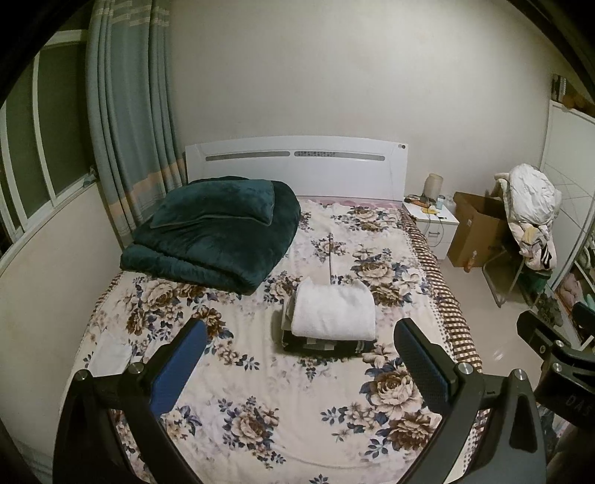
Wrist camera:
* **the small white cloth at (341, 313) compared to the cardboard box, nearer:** The small white cloth.
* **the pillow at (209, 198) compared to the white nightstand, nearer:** The pillow.
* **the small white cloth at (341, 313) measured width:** 250 millimeters.
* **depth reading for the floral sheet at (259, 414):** 557 millimeters.
